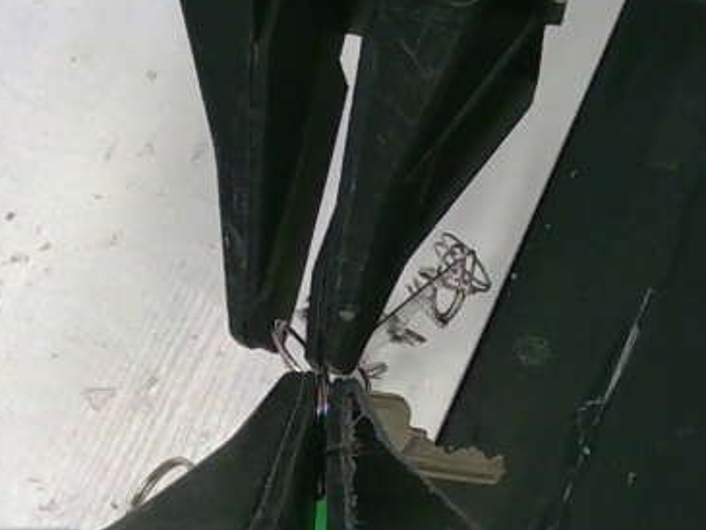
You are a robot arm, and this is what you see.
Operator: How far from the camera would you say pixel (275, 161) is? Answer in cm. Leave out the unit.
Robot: 15.3
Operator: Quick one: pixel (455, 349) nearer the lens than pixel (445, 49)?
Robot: no
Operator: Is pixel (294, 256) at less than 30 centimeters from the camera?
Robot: yes
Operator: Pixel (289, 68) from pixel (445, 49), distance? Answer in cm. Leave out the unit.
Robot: 3.0
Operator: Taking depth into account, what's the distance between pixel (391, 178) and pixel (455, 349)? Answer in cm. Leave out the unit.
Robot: 24.8
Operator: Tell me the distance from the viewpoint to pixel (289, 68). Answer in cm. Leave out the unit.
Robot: 14.9
